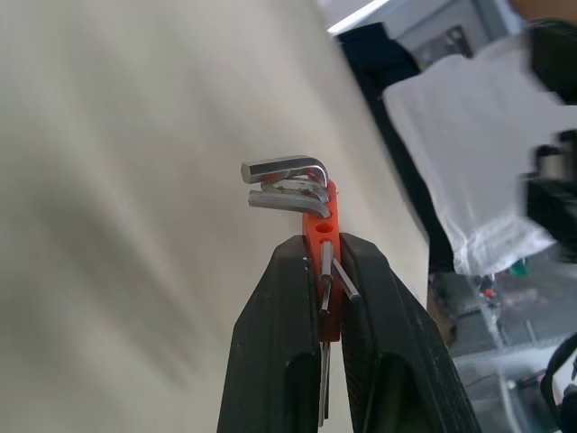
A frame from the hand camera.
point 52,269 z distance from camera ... 3.5 inches.
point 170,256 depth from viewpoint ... 4.7 inches.
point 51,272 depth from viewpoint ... 3.4 inches.
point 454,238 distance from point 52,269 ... 22.7 inches.
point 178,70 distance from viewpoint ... 6.4 inches.
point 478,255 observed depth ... 22.5 inches.
